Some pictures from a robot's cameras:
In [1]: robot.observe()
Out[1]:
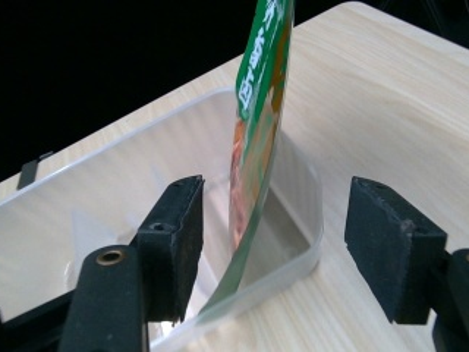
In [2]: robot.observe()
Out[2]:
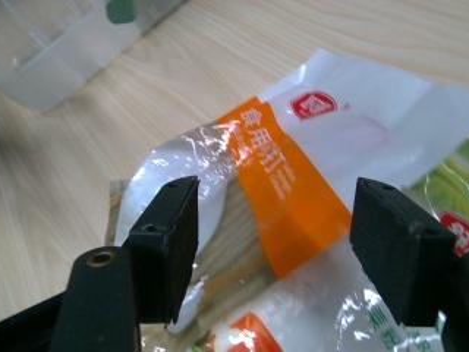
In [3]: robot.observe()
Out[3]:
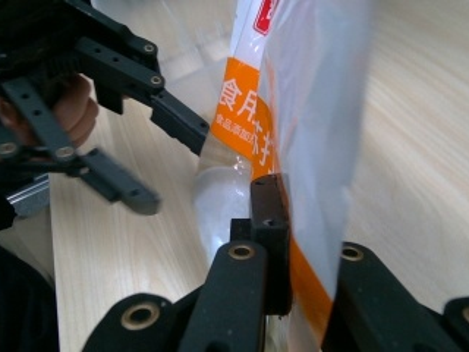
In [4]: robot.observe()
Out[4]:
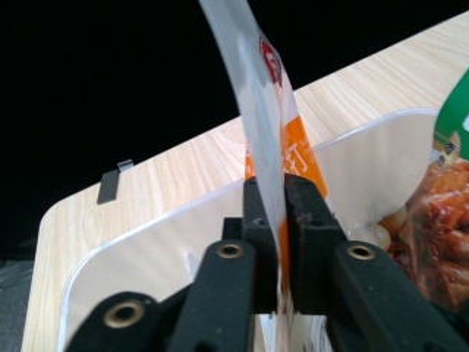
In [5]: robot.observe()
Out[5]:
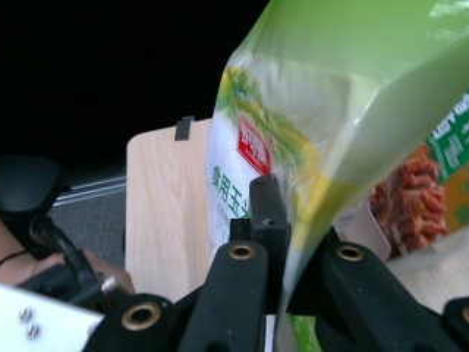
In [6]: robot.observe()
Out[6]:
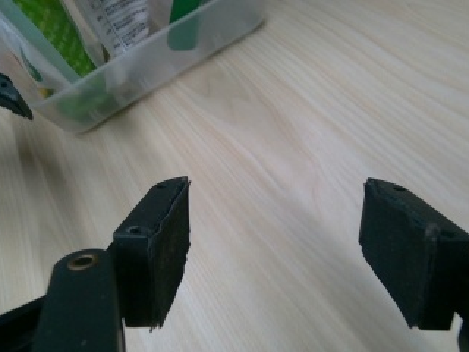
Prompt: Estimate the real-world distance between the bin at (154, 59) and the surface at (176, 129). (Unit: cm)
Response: 6.0

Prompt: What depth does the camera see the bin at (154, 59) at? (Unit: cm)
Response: 26.1

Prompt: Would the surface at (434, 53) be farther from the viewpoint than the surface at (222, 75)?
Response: no

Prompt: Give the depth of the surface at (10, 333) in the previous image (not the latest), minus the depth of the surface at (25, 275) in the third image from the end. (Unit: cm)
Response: -105.4

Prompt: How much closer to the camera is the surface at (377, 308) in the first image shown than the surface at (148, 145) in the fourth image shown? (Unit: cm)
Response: 68.9

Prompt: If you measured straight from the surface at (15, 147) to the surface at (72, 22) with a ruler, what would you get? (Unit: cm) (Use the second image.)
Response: 18.0

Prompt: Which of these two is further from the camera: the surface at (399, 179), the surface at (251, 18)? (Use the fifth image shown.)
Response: surface at (251, 18)

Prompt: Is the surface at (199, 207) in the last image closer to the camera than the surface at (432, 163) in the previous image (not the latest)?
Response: yes

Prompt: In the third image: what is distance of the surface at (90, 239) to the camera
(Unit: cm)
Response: 25.3

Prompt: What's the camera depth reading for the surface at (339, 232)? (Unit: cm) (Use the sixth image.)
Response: 18.7

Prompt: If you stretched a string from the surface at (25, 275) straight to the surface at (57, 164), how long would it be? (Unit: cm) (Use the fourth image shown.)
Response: 58.8

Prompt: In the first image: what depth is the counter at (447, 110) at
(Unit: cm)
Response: 29.6

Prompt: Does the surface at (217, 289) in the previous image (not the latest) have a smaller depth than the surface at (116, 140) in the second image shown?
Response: yes

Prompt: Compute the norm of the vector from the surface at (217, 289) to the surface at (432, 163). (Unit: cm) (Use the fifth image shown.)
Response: 29.3

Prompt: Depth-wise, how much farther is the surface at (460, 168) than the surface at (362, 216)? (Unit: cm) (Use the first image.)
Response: 16.5

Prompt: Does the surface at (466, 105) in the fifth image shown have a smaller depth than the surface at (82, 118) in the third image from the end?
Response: yes

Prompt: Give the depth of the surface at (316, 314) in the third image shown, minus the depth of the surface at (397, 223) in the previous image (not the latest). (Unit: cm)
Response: -23.2

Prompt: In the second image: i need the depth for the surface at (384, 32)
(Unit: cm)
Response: 23.4

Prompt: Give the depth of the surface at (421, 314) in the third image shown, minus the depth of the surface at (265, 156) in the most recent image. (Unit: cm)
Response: -17.5

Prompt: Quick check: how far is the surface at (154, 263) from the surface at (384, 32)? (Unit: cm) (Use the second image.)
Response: 24.5

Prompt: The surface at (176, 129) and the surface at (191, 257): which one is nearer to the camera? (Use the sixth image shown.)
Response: surface at (191, 257)

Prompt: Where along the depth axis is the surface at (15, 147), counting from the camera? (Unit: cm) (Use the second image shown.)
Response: 31.9

